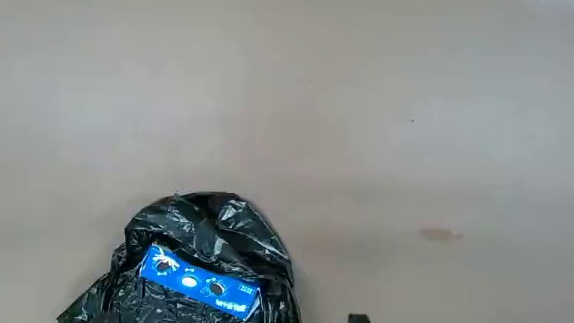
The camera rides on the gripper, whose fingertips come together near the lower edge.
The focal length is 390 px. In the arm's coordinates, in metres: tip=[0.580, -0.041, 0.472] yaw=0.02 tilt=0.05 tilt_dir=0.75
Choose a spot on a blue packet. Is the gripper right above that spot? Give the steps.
Blue packet: at (232, 296)
Spot straight below the gripper: (244, 199)
Offset right in the picture ≈ -0.019 m
Offset up in the picture ≈ -0.142 m
Picture right, in the arm's axes = (cos(yaw), sin(yaw)) = (cos(0.02), sin(0.02)) = (1.000, 0.020)
Picture up, in the arm's axes = (-sin(yaw), cos(yaw)) = (-0.020, 1.000)
Move = offset right * picture right + offset up * picture up = -0.019 * (1.000, 0.020) + (-0.142) * (-0.020, 1.000) = (-0.016, -0.142) m
New position = tip + move = (0.580, -0.041) + (-0.016, -0.142) = (0.564, -0.183) m
Length of the move = sqrt((-0.016)^2 + (-0.142)^2) = 0.143 m
Lined up (within 0.02 m)? 0.143 >= 0.02, so no
